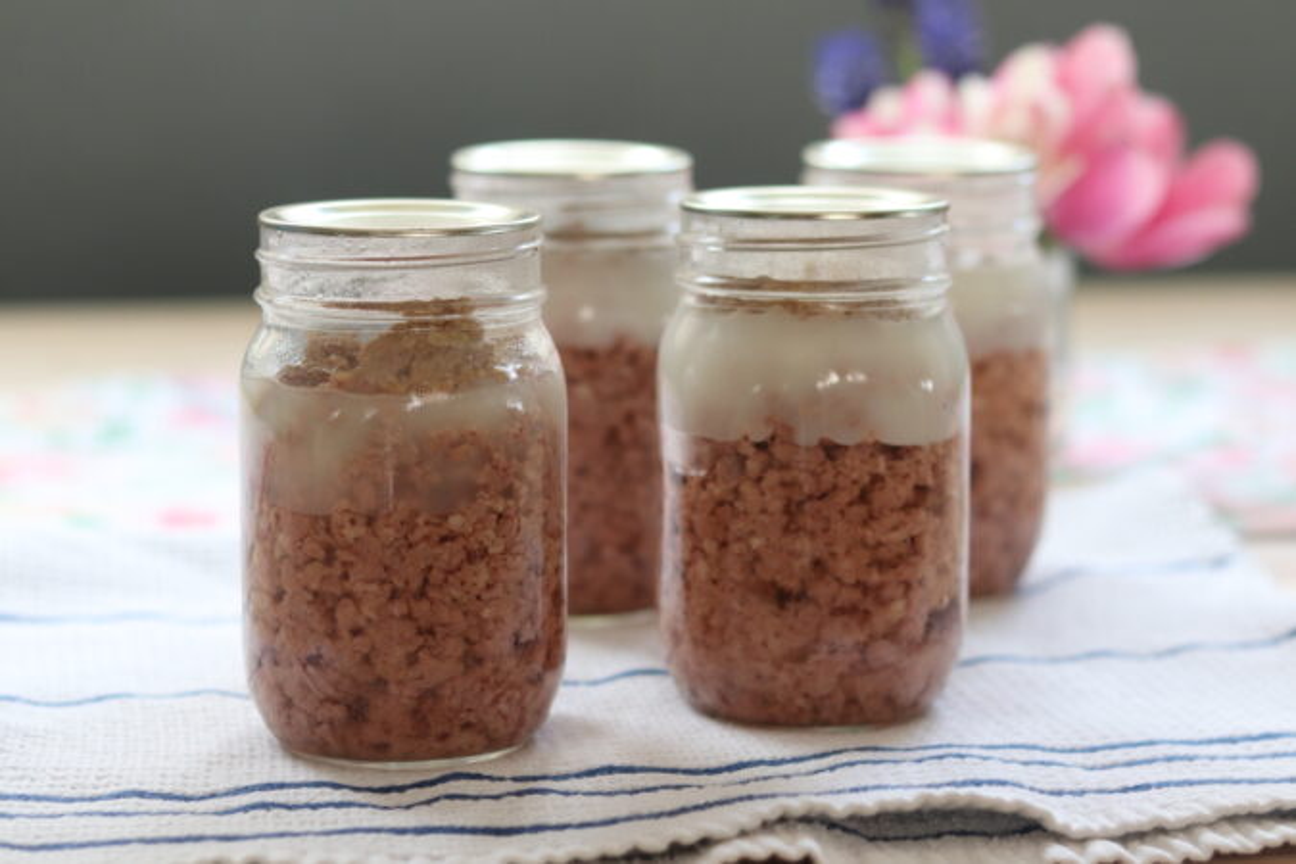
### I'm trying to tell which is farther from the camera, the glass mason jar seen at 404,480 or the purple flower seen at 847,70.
the purple flower

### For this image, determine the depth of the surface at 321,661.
70.0 centimeters

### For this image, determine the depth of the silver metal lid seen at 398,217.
71.3 centimeters

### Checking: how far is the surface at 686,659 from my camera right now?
74.4 centimeters

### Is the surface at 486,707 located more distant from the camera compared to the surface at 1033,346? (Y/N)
N

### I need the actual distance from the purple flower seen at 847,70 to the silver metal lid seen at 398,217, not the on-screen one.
31.8 centimeters

